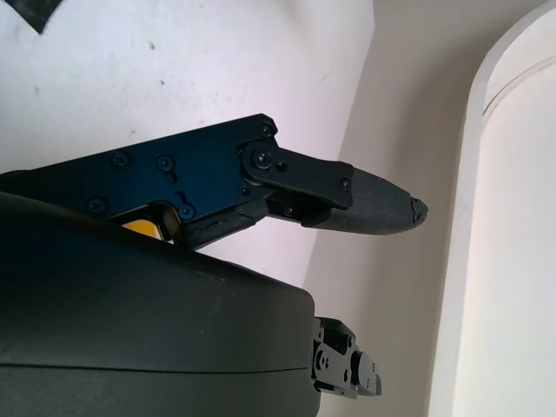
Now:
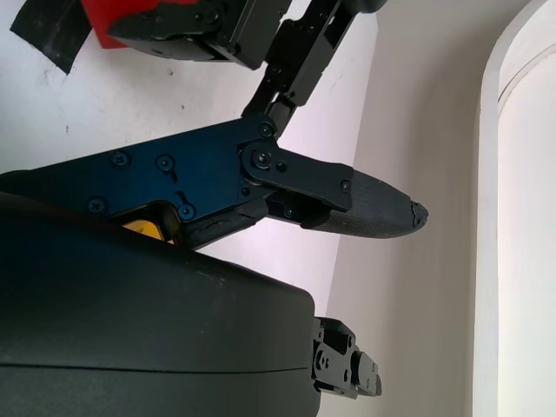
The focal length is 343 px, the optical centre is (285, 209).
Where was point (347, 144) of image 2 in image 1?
[333, 139]
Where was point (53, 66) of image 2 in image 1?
[25, 24]
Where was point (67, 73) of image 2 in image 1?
[39, 33]
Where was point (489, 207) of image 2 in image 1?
[464, 213]
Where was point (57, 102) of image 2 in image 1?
[27, 61]
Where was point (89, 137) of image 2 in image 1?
[60, 101]
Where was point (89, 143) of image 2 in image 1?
[59, 108]
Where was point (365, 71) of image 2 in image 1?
[357, 69]
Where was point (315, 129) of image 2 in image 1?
[301, 120]
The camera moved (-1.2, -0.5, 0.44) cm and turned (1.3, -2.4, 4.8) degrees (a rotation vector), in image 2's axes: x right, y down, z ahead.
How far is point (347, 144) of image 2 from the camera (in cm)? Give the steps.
In image 1: (333, 139)
Lens distortion: small
With the camera's turn undone = (333, 139) rotated by (-1.3, 2.4, -4.8) degrees = (342, 142)
Disparity in x = 342 - 347 = -5 px, too small to triangulate
Estimated depth ≈ 72.3 cm
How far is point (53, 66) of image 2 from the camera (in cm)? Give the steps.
In image 1: (25, 24)
Lens distortion: small
With the camera's turn undone = (25, 24) rotated by (-1.3, 2.4, -4.8) degrees = (36, 60)
Disparity in x = 36 - 53 = -17 px
Pixels from centre = 36 - 285 = -249 px
Depth = (focal length × move right - pixels from centre × move ahead) / disparity = (343 × (-1.2) - (-249) × 0.44) / (-17) = (-411.6 - (-109.56)) / (-17) = -302.04 / (-17) = 17.8 cm
